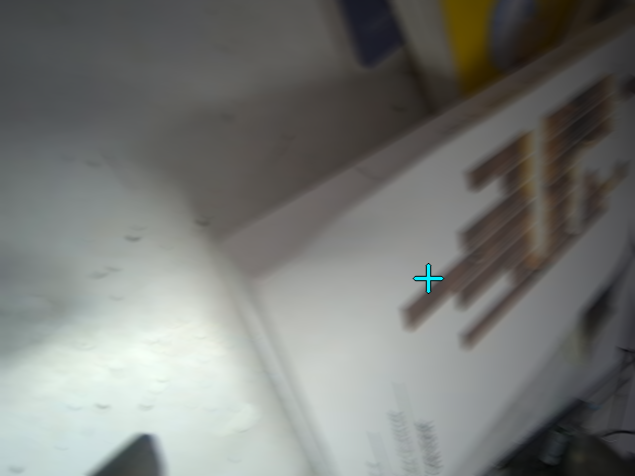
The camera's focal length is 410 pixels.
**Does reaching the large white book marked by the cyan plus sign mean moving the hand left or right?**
right

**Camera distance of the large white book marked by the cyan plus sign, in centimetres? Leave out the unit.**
16.5

